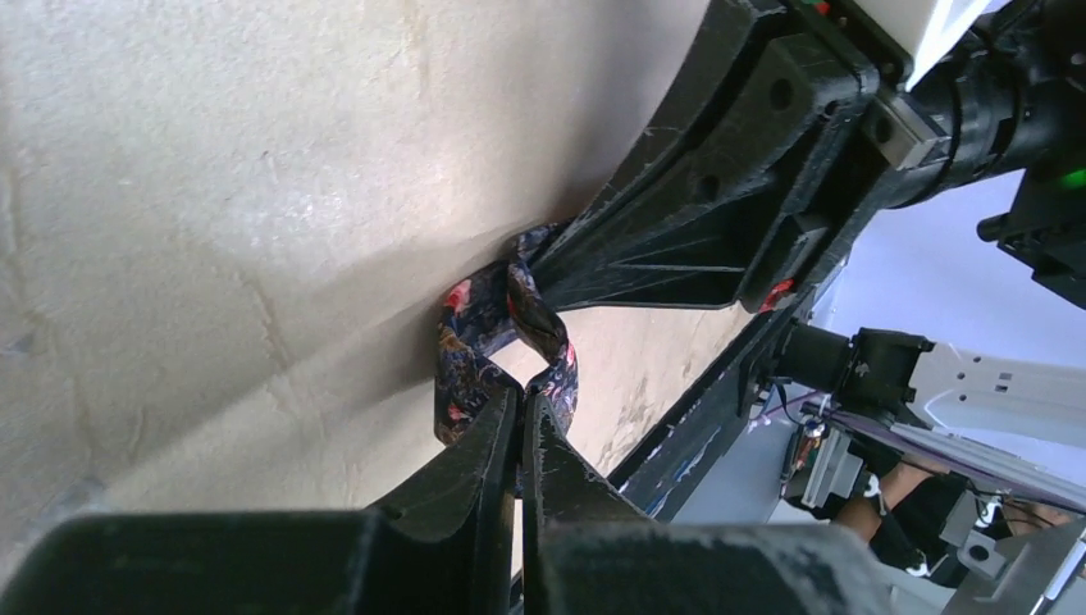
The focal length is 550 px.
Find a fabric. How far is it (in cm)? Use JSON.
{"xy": [496, 310], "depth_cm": 20.0}
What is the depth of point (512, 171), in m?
0.193
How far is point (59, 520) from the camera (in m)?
0.117
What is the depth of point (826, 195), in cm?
17.0
